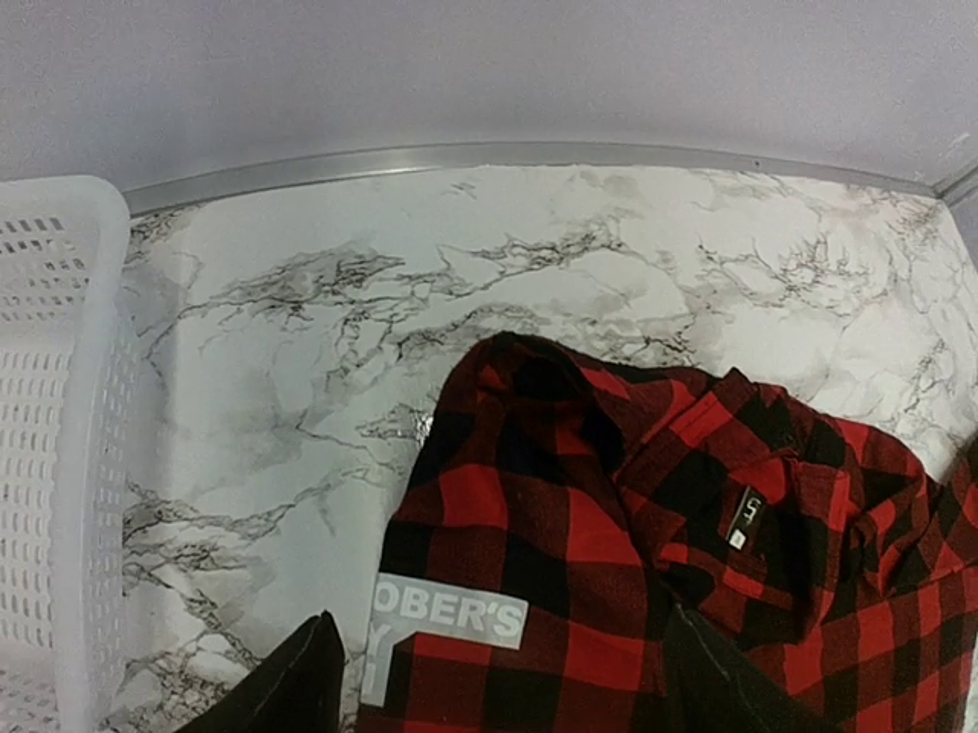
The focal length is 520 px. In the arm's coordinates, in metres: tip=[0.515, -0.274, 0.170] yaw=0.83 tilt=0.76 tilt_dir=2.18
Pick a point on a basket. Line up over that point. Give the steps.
Basket: at (69, 579)
Going straight down, the gripper lands at: (439, 580)
Offset right in the picture ≈ -0.134 m
Offset up in the picture ≈ -0.003 m
Picture right, in the arm's axes = (cos(yaw), sin(yaw)) = (cos(0.83), sin(0.83)) = (0.675, 0.738)
Picture up, in the arm's axes = (-sin(yaw), cos(yaw)) = (-0.738, 0.675)
Move = offset right · picture right + offset up · picture up = -0.134 · (0.675, 0.738) + (-0.003) · (-0.738, 0.675) = (-0.088, -0.101) m
Target = tip + move = (0.515, -0.274) + (-0.088, -0.101) = (0.427, -0.375) m
Distance to move = √((-0.088)² + (-0.101)²) = 0.134 m
Lined up before moving (within 0.02 m)? 0.134 ≥ 0.02, so no
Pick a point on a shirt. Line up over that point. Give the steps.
Shirt: at (578, 484)
Going straight down, the gripper lands at: (439, 580)
Offset right in the picture ≈ 0.064 m
Offset up in the picture ≈ 0.045 m
Picture right, in the arm's axes = (cos(yaw), sin(yaw)) = (cos(0.83), sin(0.83)) = (0.675, 0.738)
Picture up, in the arm's axes = (-sin(yaw), cos(yaw)) = (-0.738, 0.675)
Move = offset right · picture right + offset up · picture up = 0.064 · (0.675, 0.738) + 0.045 · (-0.738, 0.675) = (0.010, 0.078) m
Target = tip + move = (0.515, -0.274) + (0.010, 0.078) = (0.525, -0.196) m
Distance to move = √(0.010² + 0.078²) = 0.079 m
Lined up before moving (within 0.02 m)? 0.079 ≥ 0.02, so no
